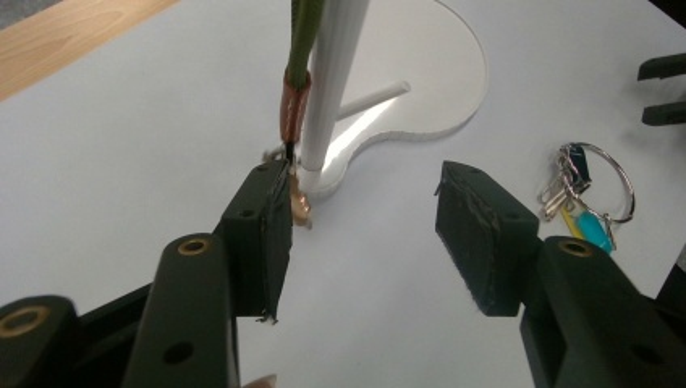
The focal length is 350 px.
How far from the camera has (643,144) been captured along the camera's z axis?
365 mm

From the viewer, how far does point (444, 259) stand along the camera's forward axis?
0.29 m

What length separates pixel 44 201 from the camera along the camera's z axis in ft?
0.84

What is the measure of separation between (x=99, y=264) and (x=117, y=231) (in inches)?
0.98

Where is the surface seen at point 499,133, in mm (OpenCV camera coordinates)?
(150, -59, 338)

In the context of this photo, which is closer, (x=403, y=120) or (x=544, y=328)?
(x=544, y=328)

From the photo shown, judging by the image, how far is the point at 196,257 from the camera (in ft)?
0.23

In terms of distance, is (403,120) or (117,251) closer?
(117,251)

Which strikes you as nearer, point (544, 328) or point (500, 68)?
point (544, 328)

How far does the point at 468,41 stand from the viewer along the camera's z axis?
350 mm

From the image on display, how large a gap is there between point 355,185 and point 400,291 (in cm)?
9.5

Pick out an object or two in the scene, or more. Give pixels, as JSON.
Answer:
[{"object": "copper-coloured ferrule", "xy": [293, 105]}]

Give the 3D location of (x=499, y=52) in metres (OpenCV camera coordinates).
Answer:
(0.164, -0.149, 0.367)

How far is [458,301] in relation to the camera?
0.935 ft

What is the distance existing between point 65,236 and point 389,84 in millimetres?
284

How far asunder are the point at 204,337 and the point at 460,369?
269mm

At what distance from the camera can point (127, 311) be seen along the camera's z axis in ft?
0.23

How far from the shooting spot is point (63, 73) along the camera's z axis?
28.4 centimetres
